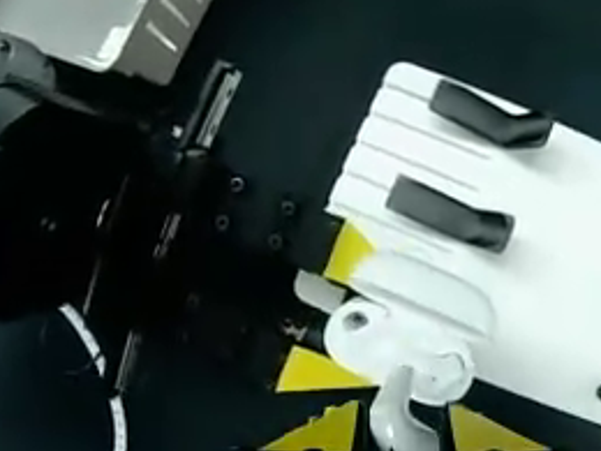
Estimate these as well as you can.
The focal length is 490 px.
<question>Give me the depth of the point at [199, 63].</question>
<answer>13.5 in.</answer>
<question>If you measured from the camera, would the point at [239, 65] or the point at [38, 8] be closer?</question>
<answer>The point at [239, 65].</answer>
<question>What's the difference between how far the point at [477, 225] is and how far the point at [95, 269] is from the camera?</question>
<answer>2.8 in.</answer>
